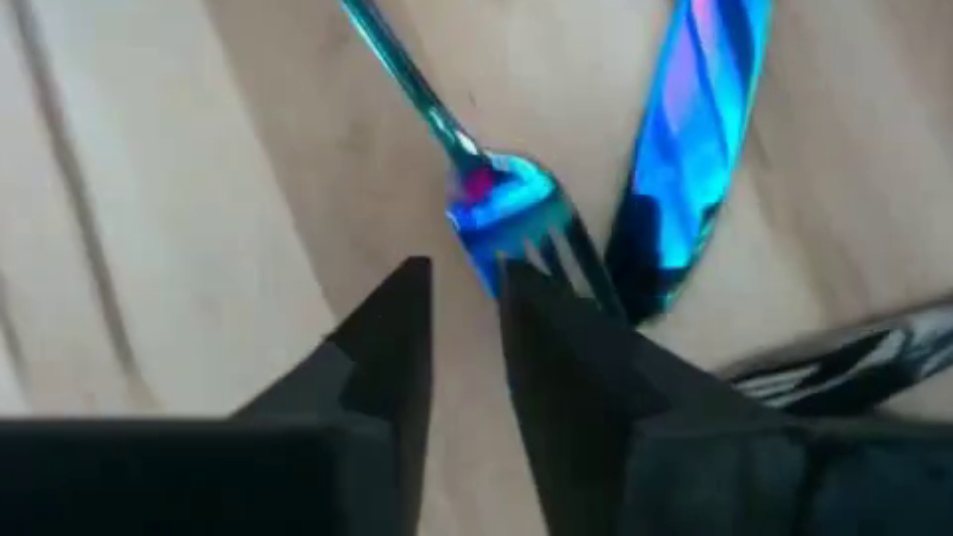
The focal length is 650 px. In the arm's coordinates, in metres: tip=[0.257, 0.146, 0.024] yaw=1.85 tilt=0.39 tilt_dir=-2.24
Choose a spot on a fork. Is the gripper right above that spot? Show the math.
Fork: pixel (517, 221)
Spot straight below the gripper: (493, 256)
Error right in the image ≈ 0.005 m
Error up in the image ≈ 0.007 m
Image right, in the arm's axes = (cos(yaw), sin(yaw)) = (cos(1.85), sin(1.85)) = (-0.276, 0.961)
Image up, in the arm's axes = (-sin(yaw), cos(yaw)) = (-0.961, -0.276)
Move = error right × image right + error up × image up = 0.005 × (-0.276, 0.961) + 0.007 × (-0.961, -0.276) = (-0.008, 0.003) m
Goal = tip + move = (0.257, 0.146) + (-0.008, 0.003) = (0.249, 0.149) m
Length of the move = √((-0.008)² + 0.003²) = 0.009 m
Lined up (within 0.02 m)? 0.009 < 0.02, so yes
